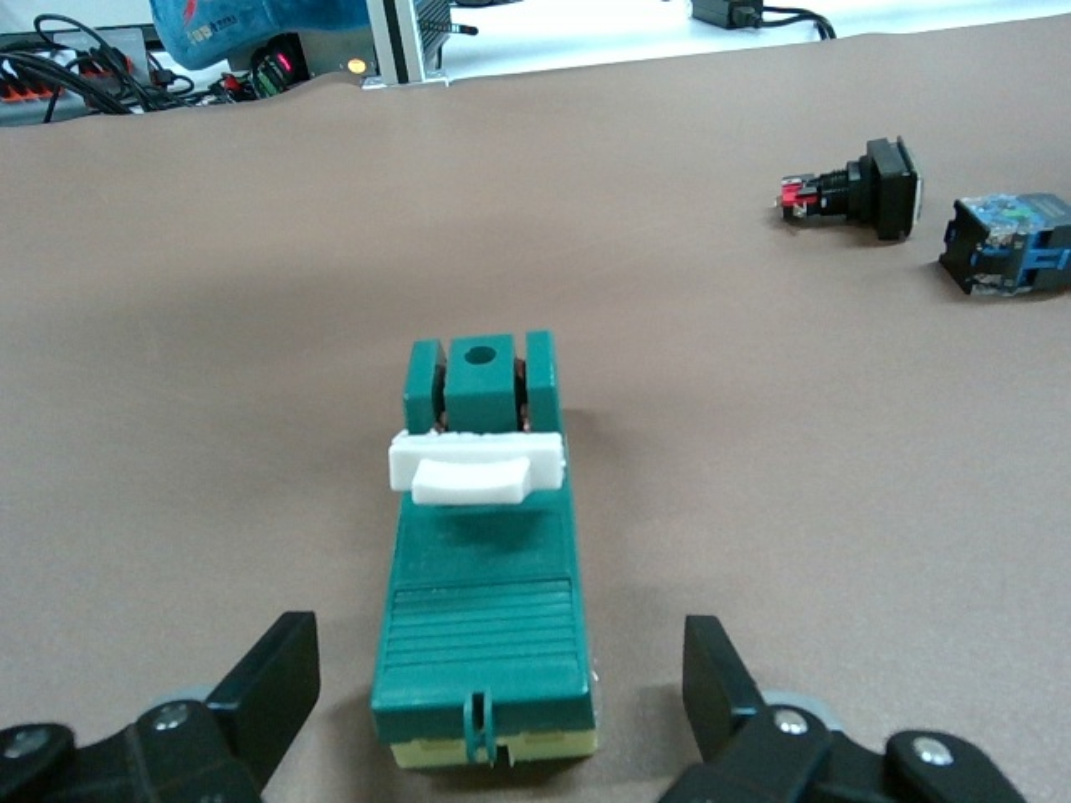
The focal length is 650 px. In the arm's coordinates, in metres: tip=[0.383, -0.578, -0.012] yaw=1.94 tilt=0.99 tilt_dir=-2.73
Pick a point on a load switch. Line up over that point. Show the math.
Load switch: pixel (482, 589)
Where the gripper would land: (500, 653)
Error right in the picture ~ 0.000 m
Error up in the picture ~ -0.004 m
Picture right, in the arm's axes = (cos(yaw), sin(yaw)) = (cos(1.94), sin(1.94)) = (-0.361, 0.933)
Picture up, in the arm's axes = (-sin(yaw), cos(yaw)) = (-0.933, -0.361)
Move = error right * picture right + error up * picture up = 0.000 * (-0.361, 0.933) + (-0.004) * (-0.933, -0.361) = (0.004, 0.001) m
New position = tip + move = (0.383, -0.578) + (0.004, 0.001) = (0.387, -0.577) m
Length of the move = sqrt(0.004**2 + 0.001**2) = 0.004 m
Lined up already (within 0.02 m)? 0.004 < 0.02, so yes
